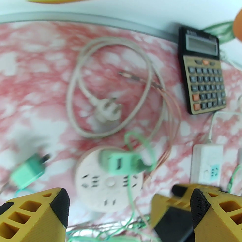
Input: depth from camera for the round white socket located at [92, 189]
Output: 20.6 centimetres
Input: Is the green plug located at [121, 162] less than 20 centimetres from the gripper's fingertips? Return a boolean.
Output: true
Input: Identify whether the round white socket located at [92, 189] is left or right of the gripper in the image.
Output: left
